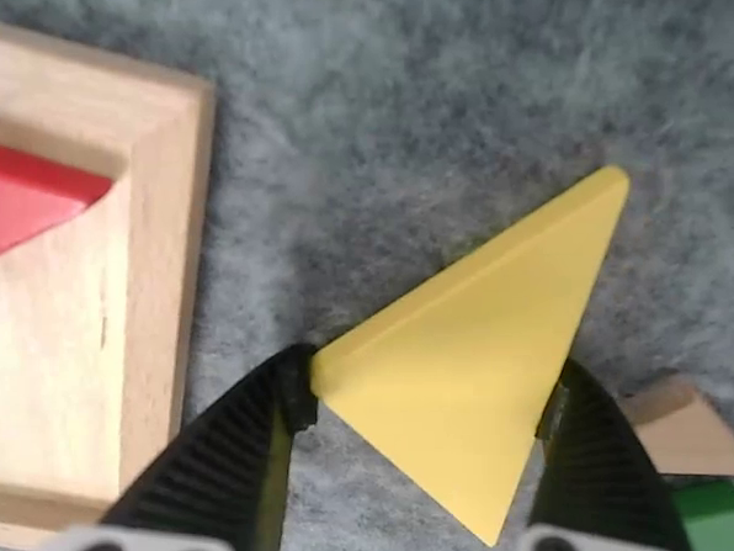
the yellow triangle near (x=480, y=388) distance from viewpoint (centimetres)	11
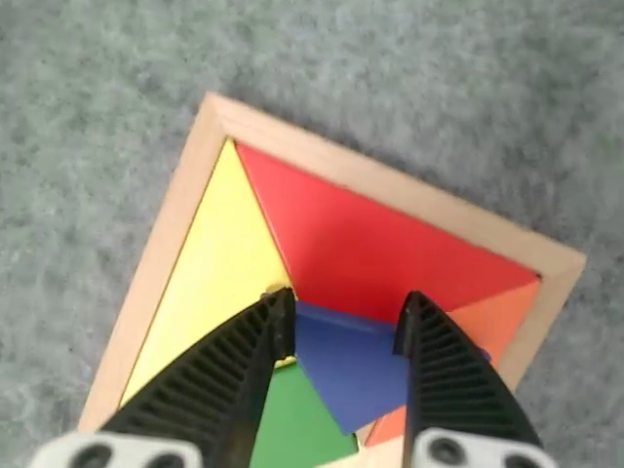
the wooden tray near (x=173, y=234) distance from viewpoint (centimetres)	13
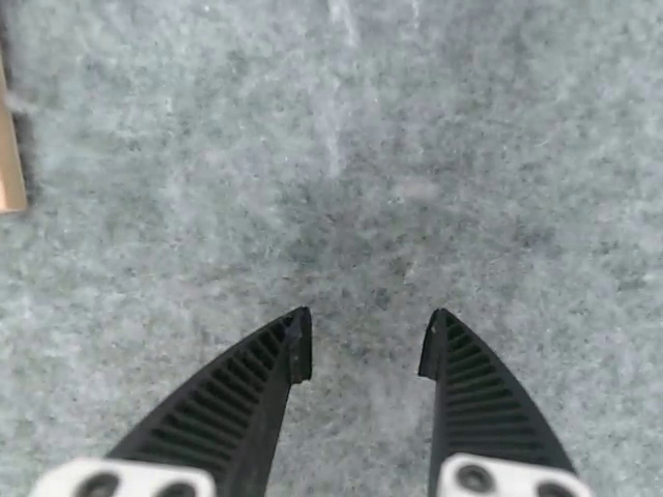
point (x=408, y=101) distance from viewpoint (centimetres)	13
